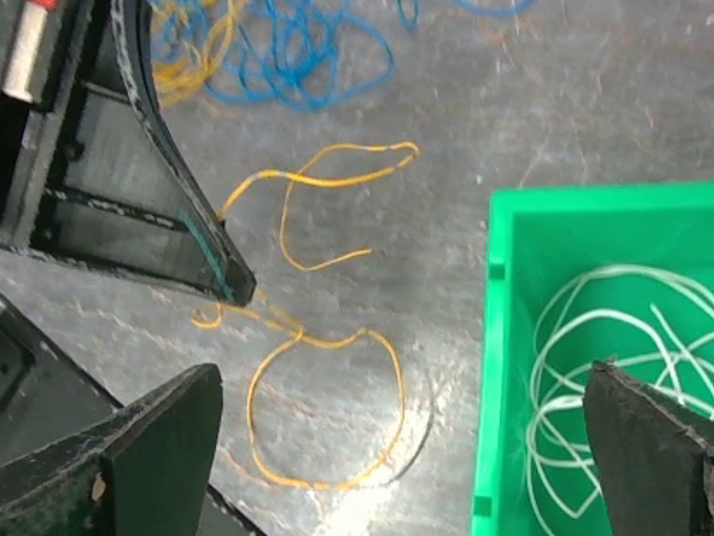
Input: Between pixel (210, 296) and pixel (652, 495), which is at greater depth?
Output: Pixel (210, 296)
Input: At what distance from the camera does pixel (274, 199) appear? No need to be exact.
Output: ~409mm
Input: What distance is pixel (427, 440) from the camera at? No need to be exact.
Output: ~331mm
Input: What's the camera's distance to pixel (45, 187)? No need to be exact.
Output: ~232mm
Input: Estimate depth: pixel (282, 301). No need to be exact.
Output: ~386mm
Input: How far off is pixel (73, 303) from whoever took this picture? No need to be exact.
Output: ~441mm
